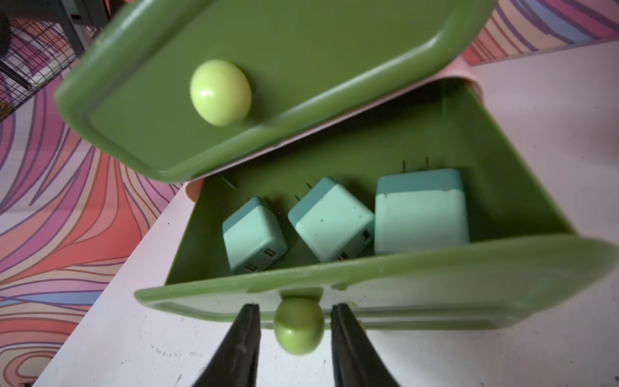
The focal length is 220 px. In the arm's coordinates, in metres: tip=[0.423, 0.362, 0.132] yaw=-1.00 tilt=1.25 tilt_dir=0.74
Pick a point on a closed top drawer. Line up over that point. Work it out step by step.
Closed top drawer: pixel (301, 67)
Where the gripper would land: (369, 358)
Offset right in the picture: about 0.033 m (measured in the arm's xy plane; from this camera angle, the point appears left of the landing spot)
Offset up in the picture: about 0.066 m
Picture right, in the arm's axes = (cos(yaw), sin(yaw)) = (cos(-1.00), sin(-1.00)) = (0.540, -0.841)
Picture up, in the arm's axes = (-sin(yaw), cos(yaw)) = (0.841, 0.540)
Move = offset right * picture right + offset up * picture up = 0.033 * (0.540, -0.841) + 0.066 * (0.841, 0.540) = (0.073, 0.008) m
New position = tip + move = (0.423, 0.362) + (0.073, 0.008) = (0.496, 0.370) m
Distance to move = sqrt(0.073^2 + 0.008^2) = 0.073 m
Lined up before moving (within 0.02 m)? 0.073 >= 0.02, so no
